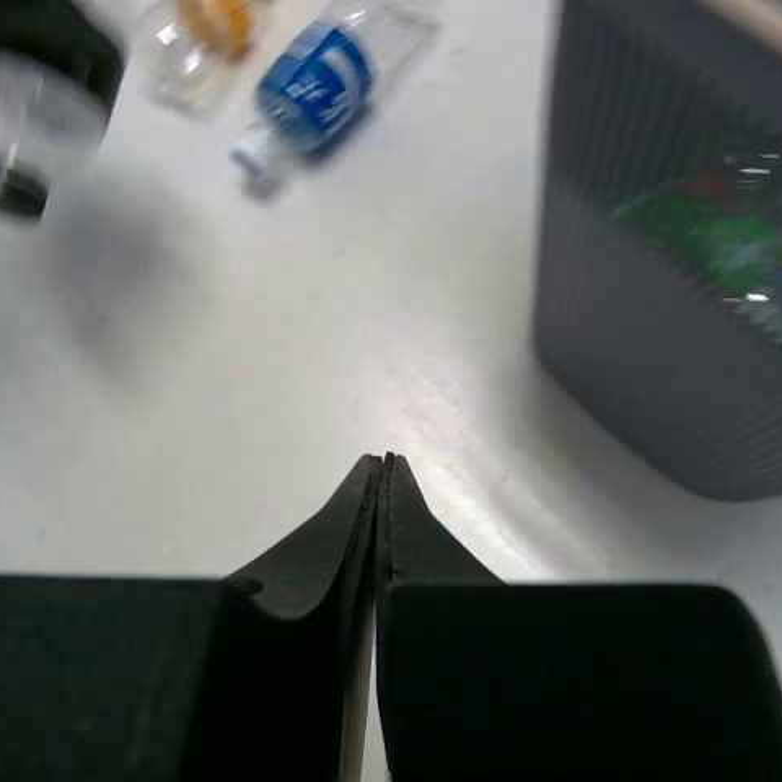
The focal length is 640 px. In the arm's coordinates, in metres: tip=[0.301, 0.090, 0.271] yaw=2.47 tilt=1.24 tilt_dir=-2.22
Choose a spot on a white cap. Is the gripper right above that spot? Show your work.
White cap: pixel (259, 153)
Where the gripper would land: (427, 574)
Gap right in the picture ≈ -0.115 m
Gap up in the picture ≈ 0.280 m
Picture right, in the arm's axes = (cos(yaw), sin(yaw)) = (cos(2.47), sin(2.47)) = (-0.783, 0.622)
Picture up, in the arm's axes = (-sin(yaw), cos(yaw)) = (-0.622, -0.783)
Move = gap right × picture right + gap up × picture up = -0.115 × (-0.783, 0.622) + 0.280 × (-0.622, -0.783) = (-0.084, -0.291) m
Goal = tip + move = (0.301, 0.090) + (-0.084, -0.291) = (0.217, -0.201) m
Distance to move = √((-0.084)² + (-0.291)²) = 0.303 m
Lined up (within 0.02 m)? 0.303 ≥ 0.02, so no
